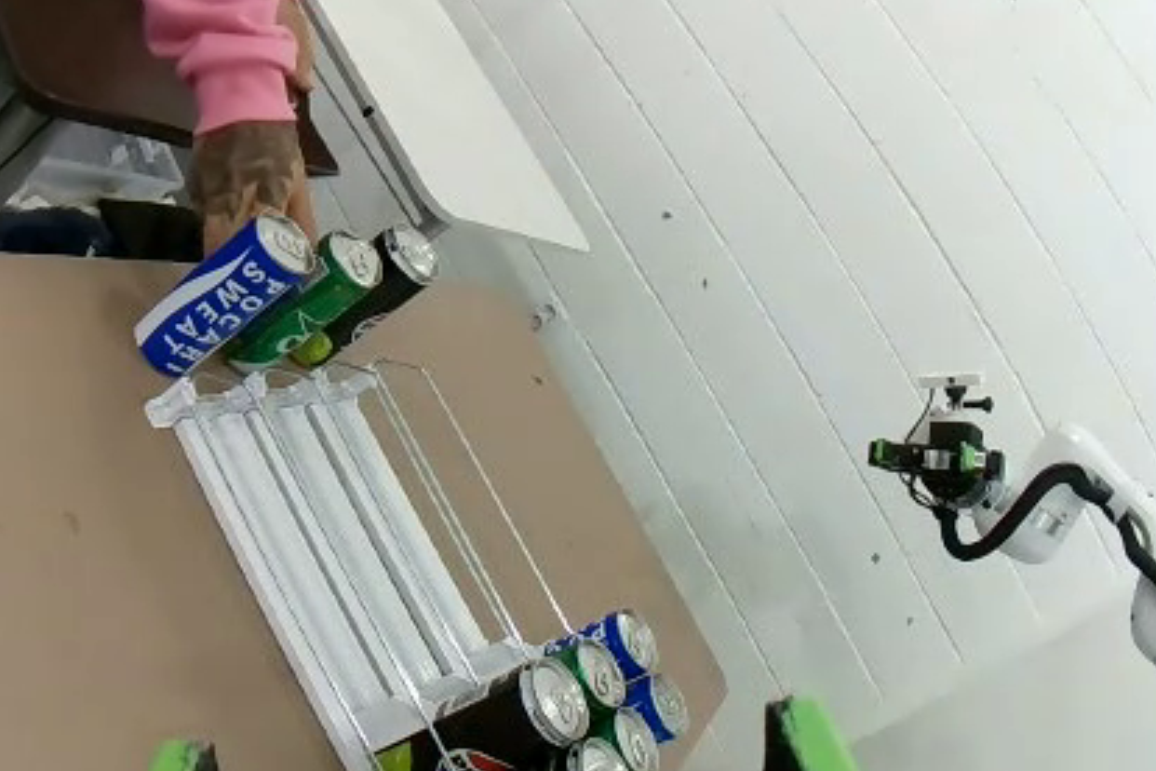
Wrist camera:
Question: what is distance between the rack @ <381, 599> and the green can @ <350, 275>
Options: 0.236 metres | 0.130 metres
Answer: 0.236 metres

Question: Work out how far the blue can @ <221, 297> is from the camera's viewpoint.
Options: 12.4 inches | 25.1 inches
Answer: 25.1 inches

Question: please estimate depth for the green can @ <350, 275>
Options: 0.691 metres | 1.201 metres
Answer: 0.691 metres

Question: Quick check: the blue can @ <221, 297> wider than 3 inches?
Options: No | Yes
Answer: No

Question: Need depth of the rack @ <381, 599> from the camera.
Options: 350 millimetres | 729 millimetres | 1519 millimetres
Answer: 729 millimetres

